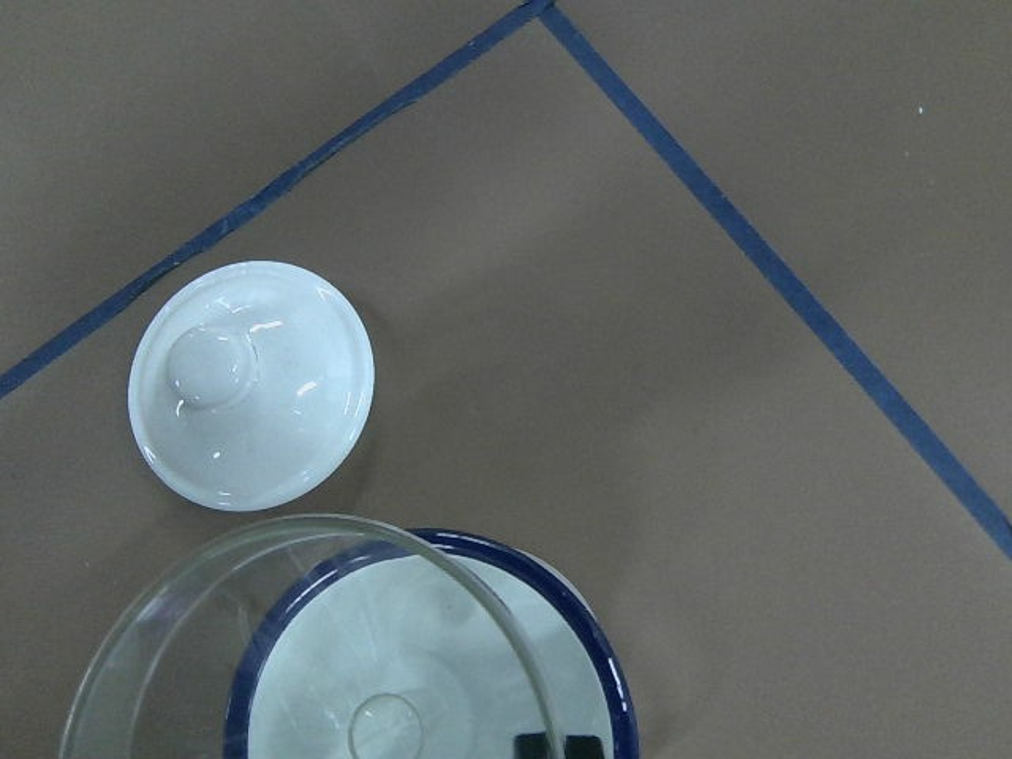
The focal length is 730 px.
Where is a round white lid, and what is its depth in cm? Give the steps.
Position in the image: (250, 375)
Opposite edges: (251, 263), (251, 509)
Span in the image = 509 − 263 = 246 px
True span ≈ 10.5 cm
Depth = focal length × true span / span in the image = 730 × 10.5 / 246 = 31.2 cm
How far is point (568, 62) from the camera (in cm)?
33.3
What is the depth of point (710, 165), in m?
0.315
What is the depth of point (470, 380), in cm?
31.1
